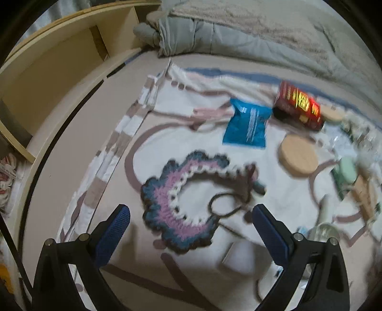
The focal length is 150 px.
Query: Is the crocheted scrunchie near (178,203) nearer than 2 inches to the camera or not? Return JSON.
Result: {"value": false}
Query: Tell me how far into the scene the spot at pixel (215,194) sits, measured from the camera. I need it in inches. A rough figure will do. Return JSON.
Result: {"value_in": 6}
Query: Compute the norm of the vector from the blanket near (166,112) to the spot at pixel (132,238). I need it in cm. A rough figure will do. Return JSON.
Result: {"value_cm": 19}
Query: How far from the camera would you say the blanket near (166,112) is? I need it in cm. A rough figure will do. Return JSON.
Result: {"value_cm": 23}
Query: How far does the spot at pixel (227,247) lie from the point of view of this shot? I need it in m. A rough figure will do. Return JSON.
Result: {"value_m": 0.13}
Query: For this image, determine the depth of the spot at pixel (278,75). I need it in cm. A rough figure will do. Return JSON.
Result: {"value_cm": 32}
